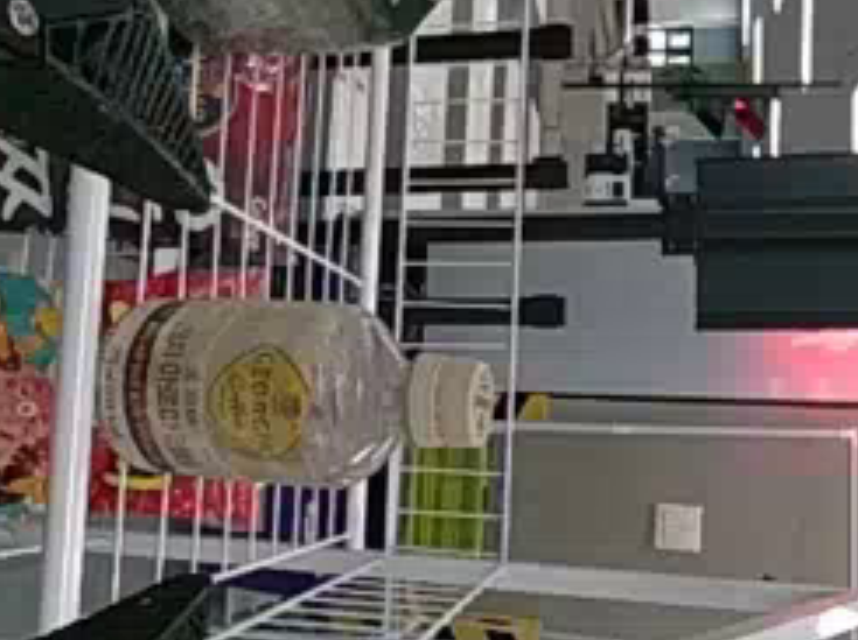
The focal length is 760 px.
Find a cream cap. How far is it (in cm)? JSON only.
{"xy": [453, 400], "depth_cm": 24.0}
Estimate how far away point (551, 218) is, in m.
1.407
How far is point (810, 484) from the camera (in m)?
1.957
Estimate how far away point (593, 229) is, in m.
1.393
